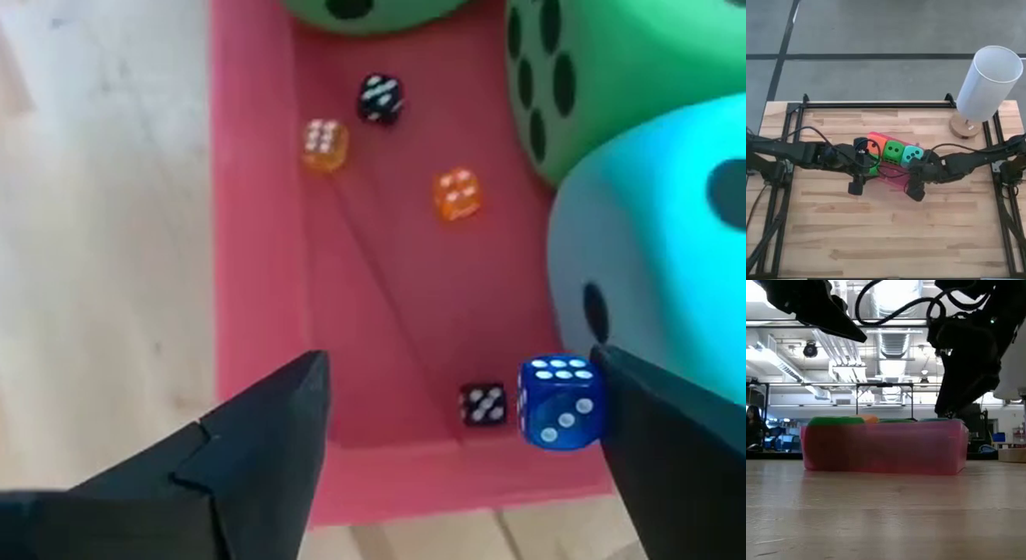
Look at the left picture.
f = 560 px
### What's the offset between my fingertips and the small black die @ column 483, row 404, per axis of my own frame?
Options: right: 1.1 cm, down: 4.5 cm, forward: 6.1 cm | right: 1.1 cm, up: 4.5 cm, forward: 6.1 cm
right: 1.1 cm, down: 4.5 cm, forward: 6.1 cm

### What is the forward (approach-axis) distance from the jaw tips to the pink tray @ column 386, row 475?
Options: 5.2 cm | 3.6 cm
5.2 cm

### Gripper-to-pink tray @ column 386, row 475 alignment offset, please.
Options: right: 2.1 cm, up: 6.6 cm | left: 2.1 cm, up: 6.6 cm | left: 2.1 cm, down: 6.6 cm | right: 2.1 cm, down: 6.6 cm
left: 2.1 cm, down: 6.6 cm

### How far the fingers are from the small blue die @ column 562, row 399?
1.8 cm

